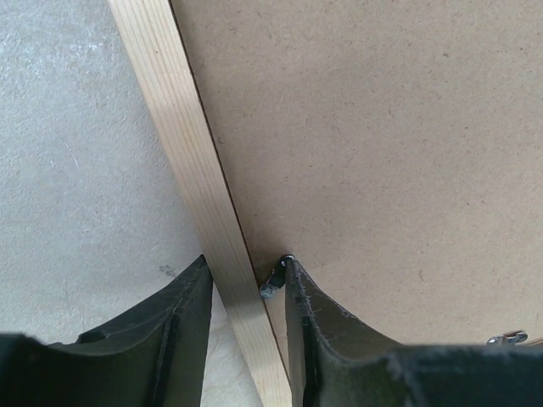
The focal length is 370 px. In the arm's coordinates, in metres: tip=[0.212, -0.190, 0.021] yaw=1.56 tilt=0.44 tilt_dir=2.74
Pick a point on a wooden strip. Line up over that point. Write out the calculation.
Wooden strip: at (145, 20)
Going straight down, the gripper lands at: (250, 266)
Error right in the image: about -0.030 m
Error up in the image: about 0.089 m
Image right, in the arm's axes = (cos(yaw), sin(yaw)) = (cos(1.56), sin(1.56)) = (0.011, 1.000)
Image up, in the arm's axes = (-sin(yaw), cos(yaw)) = (-1.000, 0.011)
Move = error right * image right + error up * image up = -0.030 * (0.011, 1.000) + 0.089 * (-1.000, 0.011) = (-0.089, -0.029) m
New position = tip + move = (0.212, -0.190) + (-0.089, -0.029) = (0.123, -0.219) m
Distance to move = sqrt((-0.089)^2 + (-0.029)^2) = 0.094 m
Already lined up (within 0.02 m)? 0.094 >= 0.02, so no
